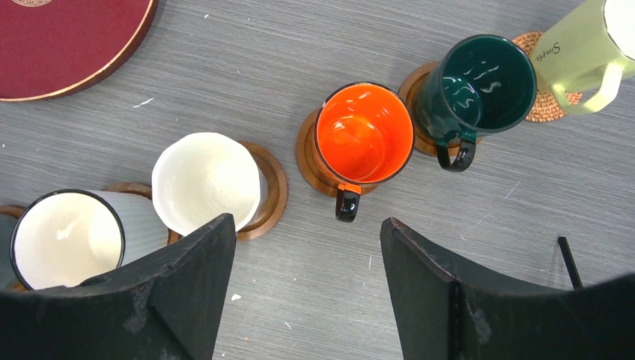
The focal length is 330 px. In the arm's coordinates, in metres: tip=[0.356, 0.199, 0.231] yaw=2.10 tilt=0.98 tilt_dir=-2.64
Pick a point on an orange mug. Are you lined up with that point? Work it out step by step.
Orange mug: at (365, 125)
Spot straight below the gripper: (304, 221)
Offset right in the image ≈ 0.067 m
Offset up in the image ≈ 0.105 m
Image right, in the arm's axes = (cos(yaw), sin(yaw)) = (cos(2.10), sin(2.10)) = (-0.505, 0.863)
Image up, in the arm's axes = (-sin(yaw), cos(yaw)) = (-0.863, -0.505)
Move = offset right * image right + offset up * image up = 0.067 * (-0.505, 0.863) + 0.105 * (-0.863, -0.505) = (-0.124, 0.005) m
Goal = tip + move = (0.356, 0.199) + (-0.124, 0.005) = (0.232, 0.204) m
Length of the move = sqrt((-0.124)^2 + 0.005^2) = 0.124 m
Lined up (within 0.02 m)? 0.124 >= 0.02, so no
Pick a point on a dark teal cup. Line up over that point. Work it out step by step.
Dark teal cup: at (475, 97)
Spot straight below the gripper: (304, 221)
Offset right in the image ≈ 0.188 m
Offset up in the image ≈ 0.136 m
Image right, in the arm's axes = (cos(yaw), sin(yaw)) = (cos(2.10), sin(2.10)) = (-0.505, 0.863)
Image up, in the arm's axes = (-sin(yaw), cos(yaw)) = (-0.863, -0.505)
Move = offset right * image right + offset up * image up = 0.188 * (-0.505, 0.863) + 0.136 * (-0.863, -0.505) = (-0.212, 0.094) m
Goal = tip + move = (0.356, 0.199) + (-0.212, 0.094) = (0.144, 0.293) m
Length of the move = sqrt((-0.212)^2 + 0.094^2) = 0.232 m
Lined up before the move (within 0.02 m)? 0.232 >= 0.02, so no
